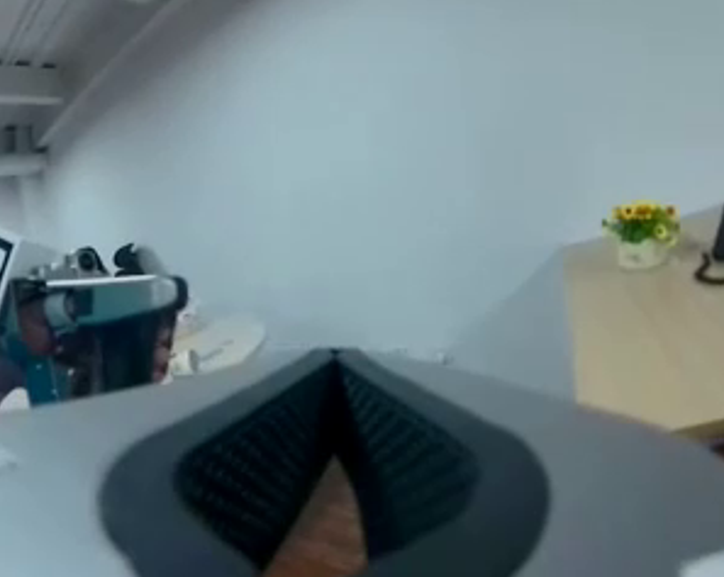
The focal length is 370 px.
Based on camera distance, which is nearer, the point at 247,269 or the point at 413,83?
the point at 413,83

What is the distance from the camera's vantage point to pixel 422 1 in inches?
42.90

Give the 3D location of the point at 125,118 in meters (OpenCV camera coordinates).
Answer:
(-1.685, -1.125, 2.093)

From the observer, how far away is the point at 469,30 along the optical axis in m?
1.074

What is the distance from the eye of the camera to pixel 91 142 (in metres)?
2.404

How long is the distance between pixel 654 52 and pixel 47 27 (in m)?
3.469

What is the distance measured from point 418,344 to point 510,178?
31.62 inches

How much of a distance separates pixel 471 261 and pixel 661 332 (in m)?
0.875

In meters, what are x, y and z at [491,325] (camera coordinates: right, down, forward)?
(0.506, 0.155, 1.461)

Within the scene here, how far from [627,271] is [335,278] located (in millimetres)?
1190

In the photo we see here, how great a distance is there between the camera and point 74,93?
2.208 meters

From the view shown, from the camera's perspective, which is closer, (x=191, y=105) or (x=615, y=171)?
(x=615, y=171)

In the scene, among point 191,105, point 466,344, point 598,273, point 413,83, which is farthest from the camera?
point 191,105

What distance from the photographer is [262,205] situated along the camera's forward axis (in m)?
1.774

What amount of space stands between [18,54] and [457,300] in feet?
11.498

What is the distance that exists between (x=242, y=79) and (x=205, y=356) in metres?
1.333

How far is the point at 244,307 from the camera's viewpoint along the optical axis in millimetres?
2099

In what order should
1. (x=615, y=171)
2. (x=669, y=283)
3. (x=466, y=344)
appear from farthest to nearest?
(x=466, y=344)
(x=615, y=171)
(x=669, y=283)

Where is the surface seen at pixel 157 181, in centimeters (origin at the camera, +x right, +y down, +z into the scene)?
(-134.1, -64.6, 211.4)

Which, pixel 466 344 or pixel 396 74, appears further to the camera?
pixel 466 344

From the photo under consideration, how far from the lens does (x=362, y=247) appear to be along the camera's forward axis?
1.603 m

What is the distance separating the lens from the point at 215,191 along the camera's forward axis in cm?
189.0

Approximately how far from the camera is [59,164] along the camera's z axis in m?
2.817
